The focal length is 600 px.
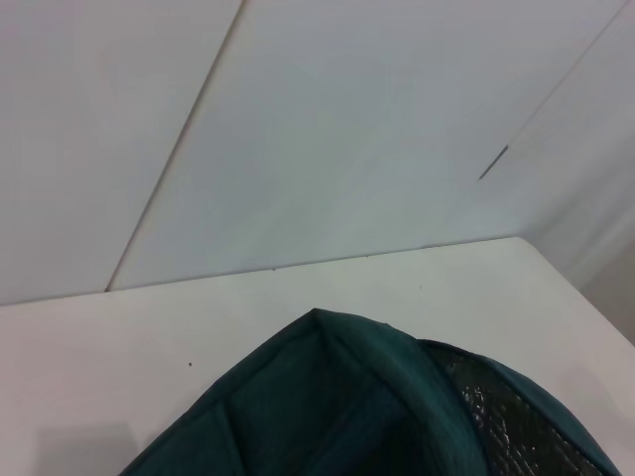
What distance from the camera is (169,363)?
386 millimetres

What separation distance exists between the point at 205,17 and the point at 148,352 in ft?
0.686

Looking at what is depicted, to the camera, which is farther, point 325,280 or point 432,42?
point 325,280

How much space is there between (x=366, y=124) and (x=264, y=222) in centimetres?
10.3

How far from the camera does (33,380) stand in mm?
331

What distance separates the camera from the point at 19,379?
0.327 metres

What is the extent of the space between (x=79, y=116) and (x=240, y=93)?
8.6 centimetres

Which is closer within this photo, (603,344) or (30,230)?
(30,230)

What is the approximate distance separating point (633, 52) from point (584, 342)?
13.04 inches

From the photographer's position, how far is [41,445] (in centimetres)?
30.7

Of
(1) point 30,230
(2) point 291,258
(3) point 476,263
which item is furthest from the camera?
(3) point 476,263

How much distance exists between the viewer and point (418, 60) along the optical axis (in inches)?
15.69

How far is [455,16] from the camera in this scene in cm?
38.4

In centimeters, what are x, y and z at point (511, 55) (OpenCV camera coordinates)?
(15.1, -14.1, 46.0)

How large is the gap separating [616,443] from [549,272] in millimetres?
276

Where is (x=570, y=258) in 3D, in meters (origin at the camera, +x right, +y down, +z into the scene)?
(0.504, 0.034, 1.189)

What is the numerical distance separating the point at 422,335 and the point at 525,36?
26.8cm

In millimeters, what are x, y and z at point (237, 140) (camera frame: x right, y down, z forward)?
(-44, -60, 357)

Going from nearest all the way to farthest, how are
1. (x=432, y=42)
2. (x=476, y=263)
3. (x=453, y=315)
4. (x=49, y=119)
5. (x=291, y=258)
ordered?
(x=49, y=119), (x=432, y=42), (x=291, y=258), (x=453, y=315), (x=476, y=263)

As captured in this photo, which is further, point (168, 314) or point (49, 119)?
point (168, 314)

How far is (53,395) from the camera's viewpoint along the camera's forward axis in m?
0.330

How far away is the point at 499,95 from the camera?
50.0 cm

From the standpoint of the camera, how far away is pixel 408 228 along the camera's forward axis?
0.611 meters
